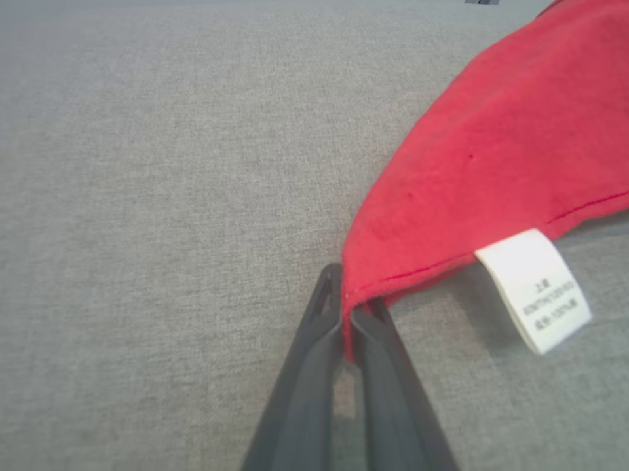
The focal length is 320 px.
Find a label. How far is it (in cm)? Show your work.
Position in the image: (523, 260)
Edge pixels: (509, 237), (565, 338)
Apparent size = √((565 - 509)² + (338 - 237)²) = 115 px
Actual size ≈ 3.2 cm
Distance from the camera = focal length · actual size / apparent size = 320 · 3.2 / 115 = 8.9 cm
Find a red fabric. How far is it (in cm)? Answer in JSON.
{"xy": [607, 112], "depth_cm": 11.5}
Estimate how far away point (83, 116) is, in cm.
14.6
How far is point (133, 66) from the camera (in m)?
0.17
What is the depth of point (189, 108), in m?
0.15
